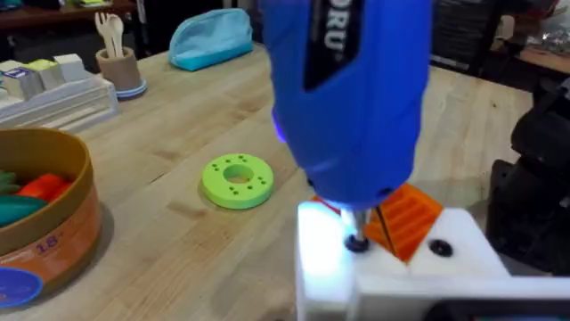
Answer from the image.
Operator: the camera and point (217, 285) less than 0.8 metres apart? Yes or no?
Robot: Yes
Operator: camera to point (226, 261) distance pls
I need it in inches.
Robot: It's 12.9 inches away.
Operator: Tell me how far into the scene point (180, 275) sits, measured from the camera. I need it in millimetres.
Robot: Roughly 310 millimetres.
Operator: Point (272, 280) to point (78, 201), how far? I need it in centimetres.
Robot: About 18.4 centimetres.
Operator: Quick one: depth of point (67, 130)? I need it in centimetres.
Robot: Around 45.9 centimetres.
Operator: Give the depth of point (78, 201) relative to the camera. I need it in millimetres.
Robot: It's 263 millimetres away.
